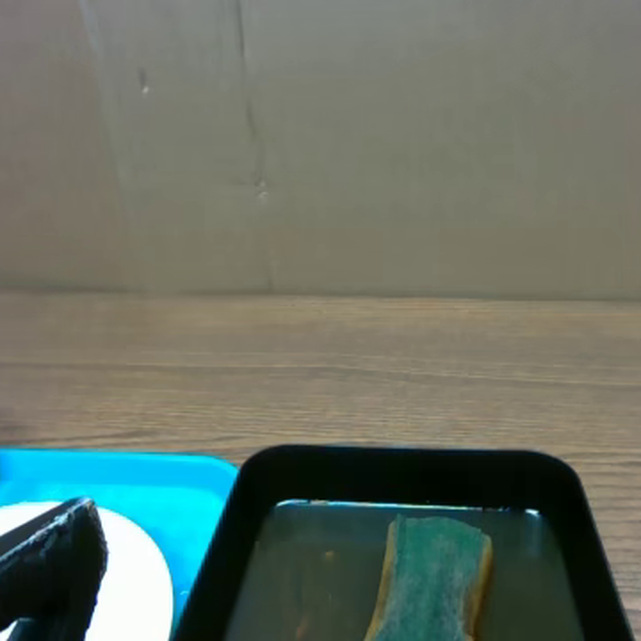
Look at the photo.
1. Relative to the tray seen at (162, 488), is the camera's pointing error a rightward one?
Yes.
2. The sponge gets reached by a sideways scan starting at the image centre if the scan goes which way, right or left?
Right.
